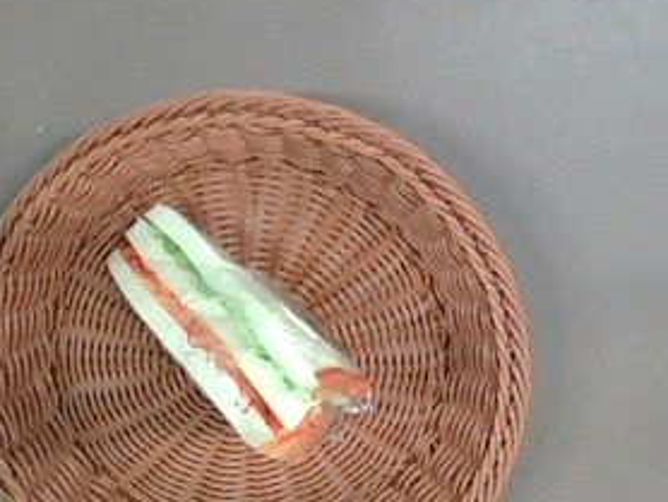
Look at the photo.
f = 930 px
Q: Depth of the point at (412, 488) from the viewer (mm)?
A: 523 mm
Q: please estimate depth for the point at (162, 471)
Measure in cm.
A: 52.9 cm
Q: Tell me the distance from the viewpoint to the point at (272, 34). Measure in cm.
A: 50.1 cm
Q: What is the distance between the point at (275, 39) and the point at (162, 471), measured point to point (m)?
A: 0.251 m
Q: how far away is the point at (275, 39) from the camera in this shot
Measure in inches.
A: 19.7 in
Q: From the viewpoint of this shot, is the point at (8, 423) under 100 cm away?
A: yes
